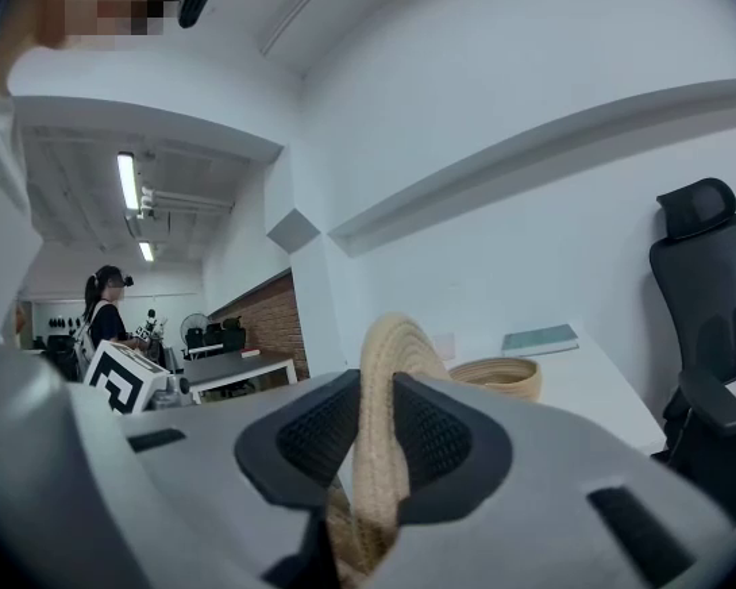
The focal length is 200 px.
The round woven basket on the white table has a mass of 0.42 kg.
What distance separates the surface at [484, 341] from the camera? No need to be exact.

79 cm

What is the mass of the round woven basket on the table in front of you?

The round woven basket has a mass of 0.42 kg.

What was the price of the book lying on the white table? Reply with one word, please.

Unknown

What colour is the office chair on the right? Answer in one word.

Black

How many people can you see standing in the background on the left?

There is one person standing in the background on the left.

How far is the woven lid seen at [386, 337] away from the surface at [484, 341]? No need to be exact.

84 cm

